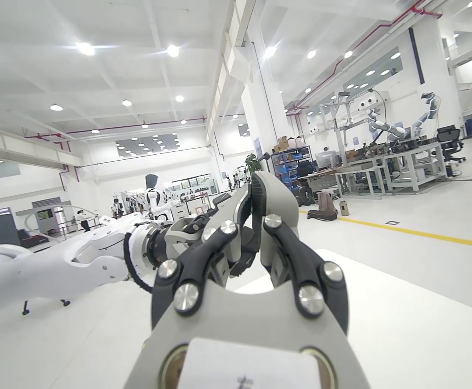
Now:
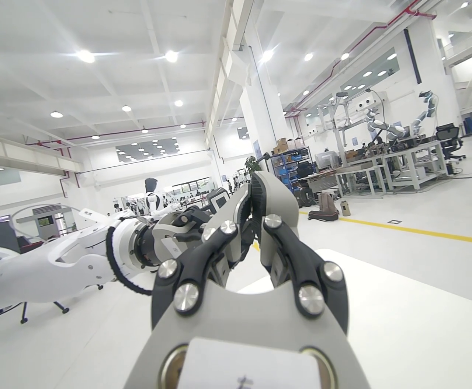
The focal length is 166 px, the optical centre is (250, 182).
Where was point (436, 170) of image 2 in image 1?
[435, 172]
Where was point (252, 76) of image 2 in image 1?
[254, 73]
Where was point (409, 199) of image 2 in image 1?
[408, 200]
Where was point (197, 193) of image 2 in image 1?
[197, 189]
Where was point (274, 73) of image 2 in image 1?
[277, 70]
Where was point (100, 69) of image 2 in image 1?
[100, 62]
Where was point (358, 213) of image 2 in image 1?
[357, 213]
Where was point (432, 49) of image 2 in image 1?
[436, 48]
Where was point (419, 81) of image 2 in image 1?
[422, 82]
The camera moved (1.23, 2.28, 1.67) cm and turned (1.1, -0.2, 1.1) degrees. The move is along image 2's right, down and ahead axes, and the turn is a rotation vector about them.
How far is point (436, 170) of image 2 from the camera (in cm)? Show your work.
In image 1: (435, 172)
Lens distortion: small
Without the rotation = (435, 172) rotated by (-1.1, 0.2, -1.1) degrees = (436, 172)
Parallax in y = 172 - 170 = 2 px, too small to triangulate
Depth ≈ 328.9 cm
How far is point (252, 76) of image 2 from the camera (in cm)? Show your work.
In image 1: (254, 73)
Lens distortion: small
Without the rotation = (254, 73) rotated by (-1.1, 0.2, -1.1) degrees = (252, 77)
Parallax in y = 77 - 76 = 1 px, too small to triangulate
Depth ≈ 402.3 cm
